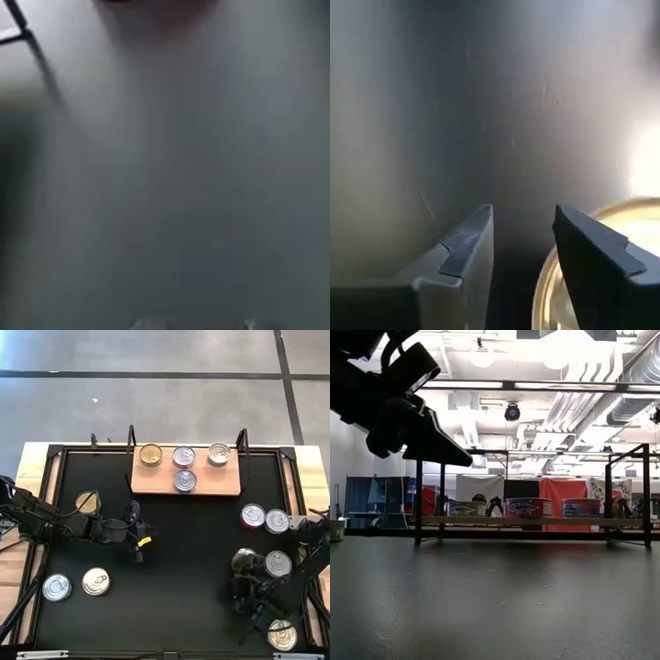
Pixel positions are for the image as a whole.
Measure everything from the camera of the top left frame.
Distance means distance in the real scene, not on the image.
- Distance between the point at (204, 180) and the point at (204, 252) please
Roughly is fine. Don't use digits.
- Four centimetres
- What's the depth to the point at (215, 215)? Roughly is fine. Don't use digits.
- Twenty-seven centimetres
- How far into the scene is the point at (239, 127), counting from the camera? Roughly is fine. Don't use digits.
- Thirty centimetres
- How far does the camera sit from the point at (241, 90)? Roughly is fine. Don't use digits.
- Thirty-two centimetres
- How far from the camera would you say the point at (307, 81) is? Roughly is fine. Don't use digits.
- Thirty-one centimetres
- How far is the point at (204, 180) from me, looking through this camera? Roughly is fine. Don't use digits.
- Twenty-nine centimetres
